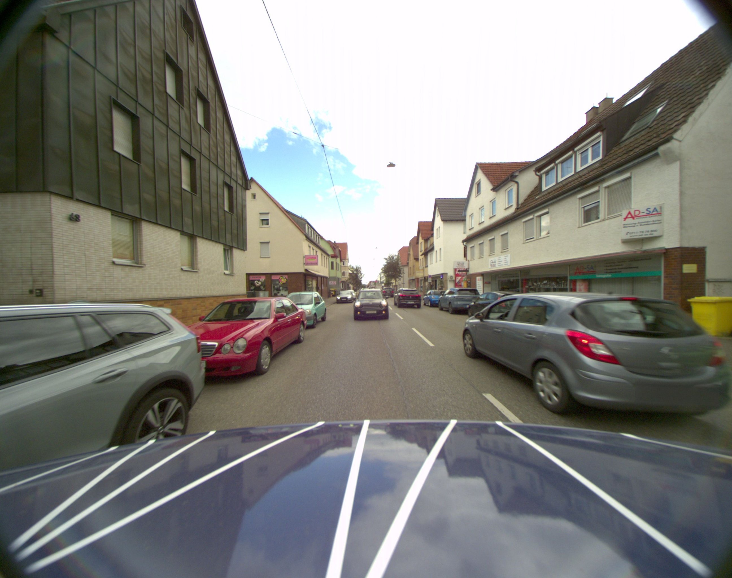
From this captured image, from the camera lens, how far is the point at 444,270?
31733 mm

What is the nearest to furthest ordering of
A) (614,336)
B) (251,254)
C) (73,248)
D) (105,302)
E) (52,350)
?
(52,350)
(614,336)
(73,248)
(105,302)
(251,254)

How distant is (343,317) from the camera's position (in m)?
15.3

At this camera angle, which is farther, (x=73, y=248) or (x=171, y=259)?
(x=171, y=259)

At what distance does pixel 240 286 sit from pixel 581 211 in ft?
53.0

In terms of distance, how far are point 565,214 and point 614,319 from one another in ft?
41.2

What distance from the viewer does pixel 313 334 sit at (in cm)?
972

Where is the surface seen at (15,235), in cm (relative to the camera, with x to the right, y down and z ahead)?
(-697, -111, 509)

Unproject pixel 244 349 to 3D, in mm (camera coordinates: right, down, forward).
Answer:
(-2047, 965, 4280)

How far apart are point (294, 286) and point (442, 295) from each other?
46.8 feet

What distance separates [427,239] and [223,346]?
1677 inches

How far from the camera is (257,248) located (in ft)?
81.1

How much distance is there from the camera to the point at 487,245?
67.3ft

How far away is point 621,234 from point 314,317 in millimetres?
12004

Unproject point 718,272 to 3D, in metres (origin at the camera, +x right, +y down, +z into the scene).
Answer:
(10.47, -0.59, 7.67)

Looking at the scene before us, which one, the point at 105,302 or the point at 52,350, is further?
the point at 105,302

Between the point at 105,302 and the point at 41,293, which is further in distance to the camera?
the point at 105,302

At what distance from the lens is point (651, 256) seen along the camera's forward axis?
8.51 m

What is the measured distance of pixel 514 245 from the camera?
54.5ft

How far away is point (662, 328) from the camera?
210 cm

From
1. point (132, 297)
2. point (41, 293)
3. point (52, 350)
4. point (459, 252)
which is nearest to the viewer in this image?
point (52, 350)

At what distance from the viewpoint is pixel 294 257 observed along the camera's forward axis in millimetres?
24701

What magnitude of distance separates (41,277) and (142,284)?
2.10 meters
